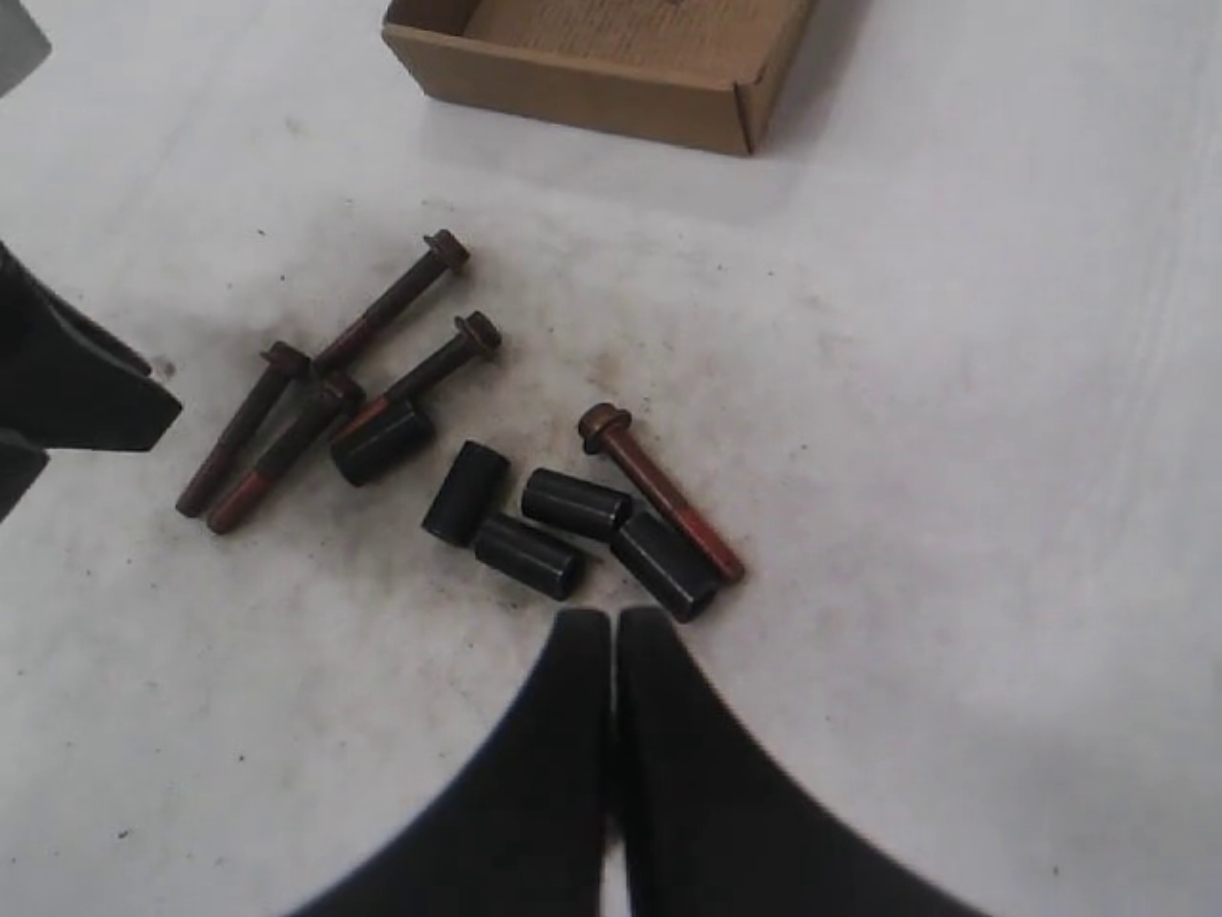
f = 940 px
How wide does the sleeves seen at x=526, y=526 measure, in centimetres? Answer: 1.7
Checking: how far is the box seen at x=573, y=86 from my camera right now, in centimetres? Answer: 35.5
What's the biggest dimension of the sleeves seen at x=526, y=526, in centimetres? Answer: 3.8
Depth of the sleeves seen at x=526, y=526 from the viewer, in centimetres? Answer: 31.3
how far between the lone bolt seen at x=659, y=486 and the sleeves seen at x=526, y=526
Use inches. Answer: 1.8
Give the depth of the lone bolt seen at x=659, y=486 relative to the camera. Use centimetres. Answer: 30.6
